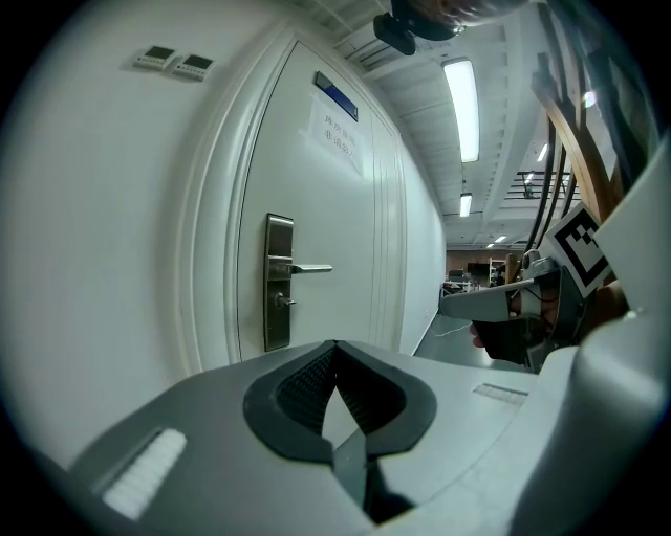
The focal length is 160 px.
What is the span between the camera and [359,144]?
0.60m

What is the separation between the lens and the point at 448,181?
7.017ft

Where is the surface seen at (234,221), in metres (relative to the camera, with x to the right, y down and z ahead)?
(-0.203, -0.088, 0.280)

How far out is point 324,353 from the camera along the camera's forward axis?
0.09 m

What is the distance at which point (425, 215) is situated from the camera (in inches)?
64.19

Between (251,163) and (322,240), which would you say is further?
(322,240)

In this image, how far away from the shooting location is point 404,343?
1.18m

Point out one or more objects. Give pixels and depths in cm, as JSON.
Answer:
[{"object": "small key", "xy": [280, 303], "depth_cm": 35.8}]

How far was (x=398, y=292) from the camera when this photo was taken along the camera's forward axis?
96.3 cm

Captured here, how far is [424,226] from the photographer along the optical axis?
1.58m

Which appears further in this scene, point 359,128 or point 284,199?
point 359,128

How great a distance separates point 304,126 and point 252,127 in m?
0.18

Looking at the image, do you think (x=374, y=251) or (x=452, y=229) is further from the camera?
(x=452, y=229)

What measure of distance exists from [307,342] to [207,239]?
36.9 cm

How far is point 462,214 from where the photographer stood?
2535mm

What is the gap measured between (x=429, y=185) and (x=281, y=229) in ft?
8.22

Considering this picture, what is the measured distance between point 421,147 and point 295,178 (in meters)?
2.03

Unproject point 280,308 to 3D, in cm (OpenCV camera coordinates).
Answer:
(-13.1, 10.1, 35.7)
